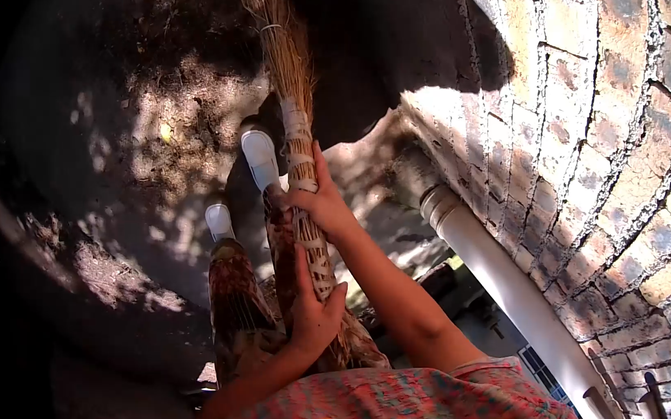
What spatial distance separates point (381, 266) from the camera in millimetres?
330

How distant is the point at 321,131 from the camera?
0.769m

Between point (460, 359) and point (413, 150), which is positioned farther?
point (413, 150)

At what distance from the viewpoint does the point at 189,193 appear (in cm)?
75.2

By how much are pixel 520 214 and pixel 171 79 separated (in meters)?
0.918

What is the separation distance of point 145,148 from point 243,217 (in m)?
0.436

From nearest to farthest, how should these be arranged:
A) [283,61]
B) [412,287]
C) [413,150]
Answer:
[412,287] → [283,61] → [413,150]

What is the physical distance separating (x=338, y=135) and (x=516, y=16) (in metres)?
0.650

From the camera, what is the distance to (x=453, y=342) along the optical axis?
10.89 inches

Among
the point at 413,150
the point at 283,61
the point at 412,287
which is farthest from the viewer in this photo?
the point at 413,150

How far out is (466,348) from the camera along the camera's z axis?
259 millimetres

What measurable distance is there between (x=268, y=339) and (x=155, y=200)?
0.605m

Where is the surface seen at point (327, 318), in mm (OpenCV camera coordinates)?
(-14, 145, 315)

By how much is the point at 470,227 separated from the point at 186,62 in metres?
0.936

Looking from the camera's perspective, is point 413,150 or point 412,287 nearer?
point 412,287

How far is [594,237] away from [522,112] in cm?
23.3

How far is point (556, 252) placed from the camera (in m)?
0.351

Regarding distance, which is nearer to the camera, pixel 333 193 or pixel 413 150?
pixel 333 193

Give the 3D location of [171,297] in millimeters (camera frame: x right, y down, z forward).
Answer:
(-918, 497, 1124)

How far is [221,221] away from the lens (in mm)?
796

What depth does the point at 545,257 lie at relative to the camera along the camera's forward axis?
401 mm

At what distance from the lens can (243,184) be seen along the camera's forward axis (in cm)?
79.8

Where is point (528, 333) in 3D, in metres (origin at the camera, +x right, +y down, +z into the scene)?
(0.502, 0.347, 0.465)
